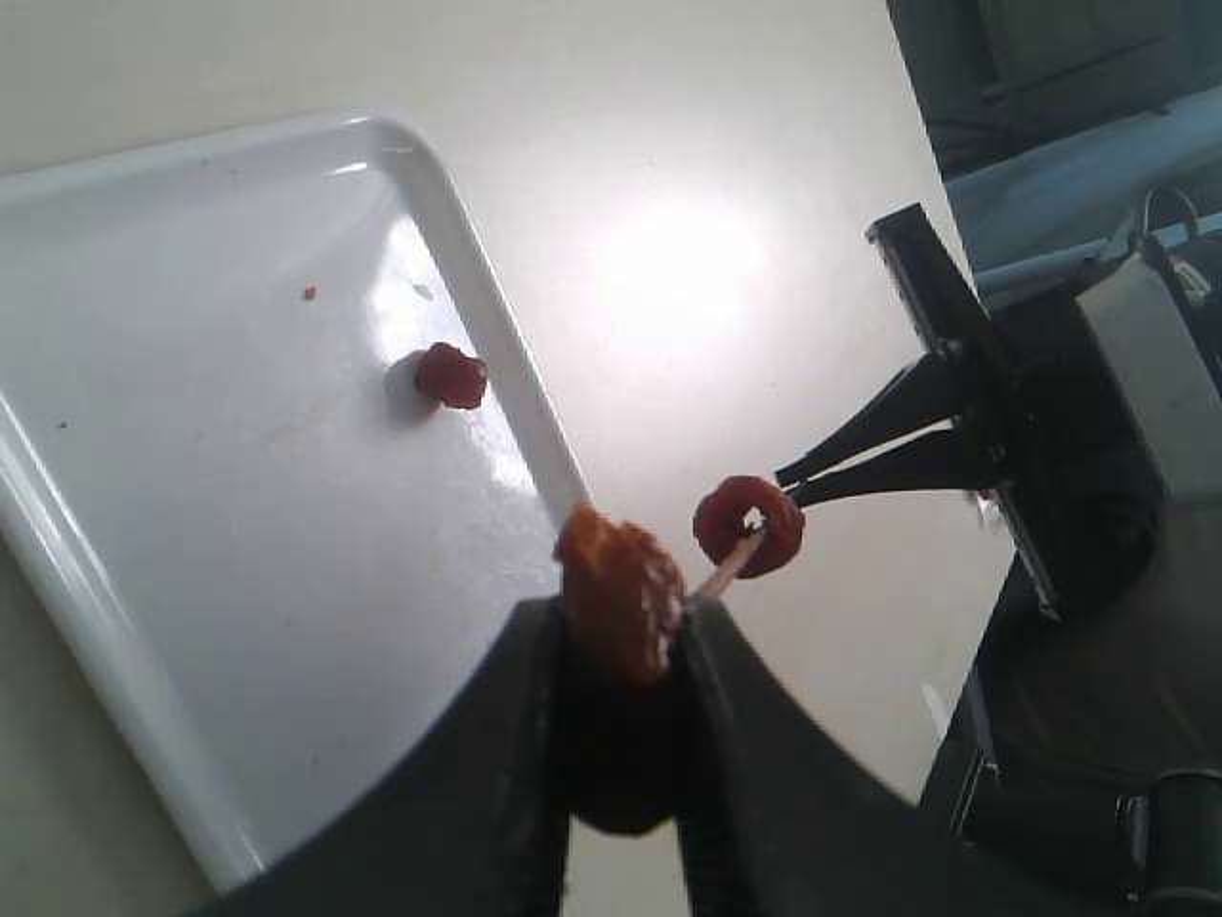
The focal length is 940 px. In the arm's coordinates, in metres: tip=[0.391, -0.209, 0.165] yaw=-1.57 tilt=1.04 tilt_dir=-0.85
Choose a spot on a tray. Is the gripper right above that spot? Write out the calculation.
Tray: at (115, 629)
Where the gripper would land: (16, 661)
Error right in the image ≈ 0.021 m
Error up in the image ≈ 0.008 m
Image right, in the arm's axes = (cos(yaw), sin(yaw)) = (cos(-1.57), sin(-1.57)) = (0.001, -1.000)
Image up, in the arm's axes = (-sin(yaw), cos(yaw)) = (1.000, 0.001)
Move = error right × image right + error up × image up = 0.021 × (0.001, -1.000) + 0.008 × (1.000, 0.001) = (0.008, -0.021) m
Target = tip + move = (0.391, -0.209) + (0.008, -0.021) = (0.399, -0.230) m
Length of the move = √(0.008² + (-0.021)²) = 0.022 m
Lined up (within 0.02 m)? 0.022 ≥ 0.02, so no
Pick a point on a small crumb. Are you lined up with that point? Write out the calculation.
Small crumb: at (308, 291)
Where the gripper would land: (16, 661)
Error right in the image ≈ 0.070 m
Error up in the image ≈ 0.118 m
Image right, in the arm's axes = (cos(yaw), sin(yaw)) = (cos(-1.57), sin(-1.57)) = (0.001, -1.000)
Image up, in the arm's axes = (-sin(yaw), cos(yaw)) = (1.000, 0.001)
Move = error right × image right + error up × image up = 0.070 × (0.001, -1.000) + 0.118 × (1.000, 0.001) = (0.118, -0.070) m
Target = tip + move = (0.391, -0.209) + (0.118, -0.070) = (0.509, -0.279) m
Length of the move = √(0.118² + (-0.070)²) = 0.137 m
Lined up (within 0.02 m)? 0.137 ≥ 0.02, so no
